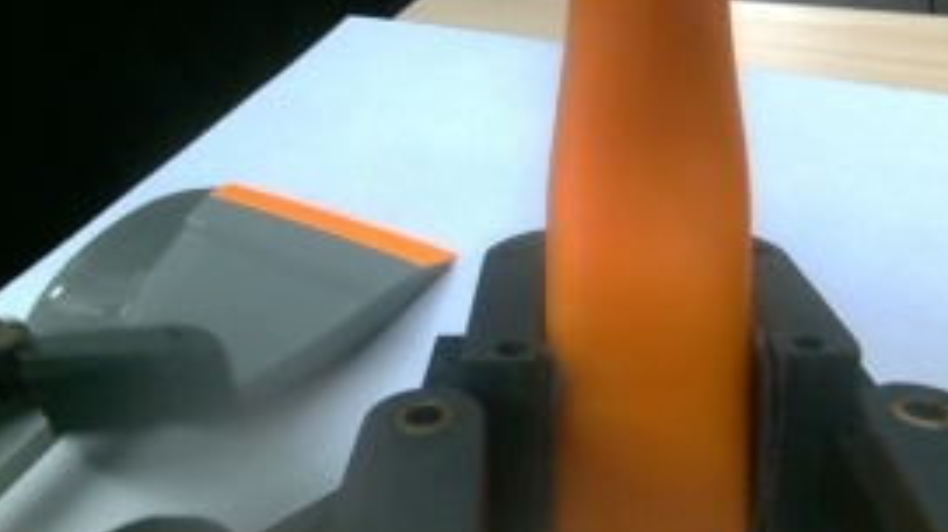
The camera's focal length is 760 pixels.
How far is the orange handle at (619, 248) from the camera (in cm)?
8.1
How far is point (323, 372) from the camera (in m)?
0.320
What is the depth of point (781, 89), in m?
0.382
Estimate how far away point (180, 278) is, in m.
0.384
